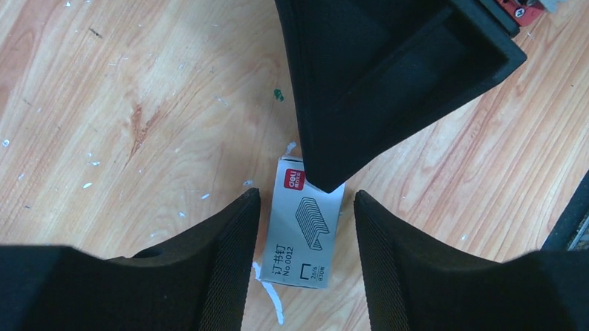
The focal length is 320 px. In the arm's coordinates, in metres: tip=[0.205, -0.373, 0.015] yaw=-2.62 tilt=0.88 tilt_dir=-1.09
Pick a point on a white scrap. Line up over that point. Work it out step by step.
White scrap: pixel (279, 316)
Where the gripper would land: (306, 194)
Error right in the picture ~ -0.012 m
Error up in the picture ~ -0.061 m
Picture right, in the arm's axes = (cos(yaw), sin(yaw)) = (cos(-2.62), sin(-2.62)) = (-0.867, -0.498)
Picture up, in the arm's axes = (-sin(yaw), cos(yaw)) = (0.498, -0.867)
Move = error right * picture right + error up * picture up = -0.012 * (-0.867, -0.498) + (-0.061) * (0.498, -0.867) = (-0.020, 0.059) m
Goal = tip + move = (0.205, -0.373) + (-0.020, 0.059) = (0.185, -0.314) m
Distance to move = sqrt((-0.020)**2 + 0.059**2) = 0.062 m
Lined up to begin with (within 0.02 m)? 0.062 >= 0.02, so no
